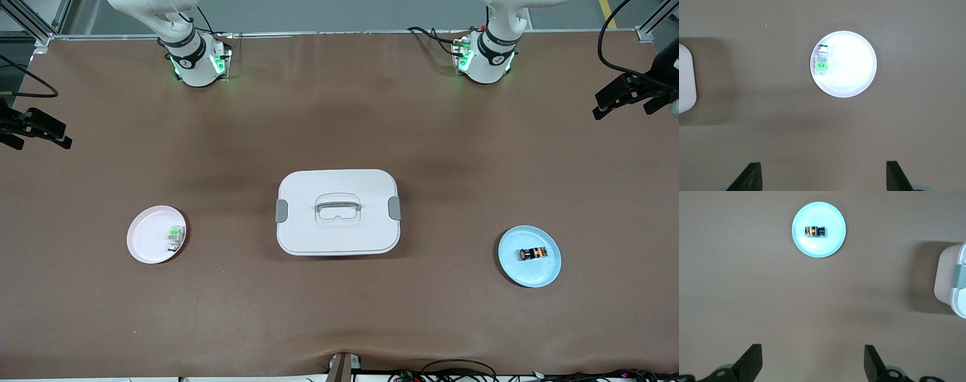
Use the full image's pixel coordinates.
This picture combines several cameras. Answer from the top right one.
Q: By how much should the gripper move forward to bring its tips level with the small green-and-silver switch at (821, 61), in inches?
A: 16.7 inches
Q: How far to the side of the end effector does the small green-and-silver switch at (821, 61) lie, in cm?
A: left: 2.9 centimetres
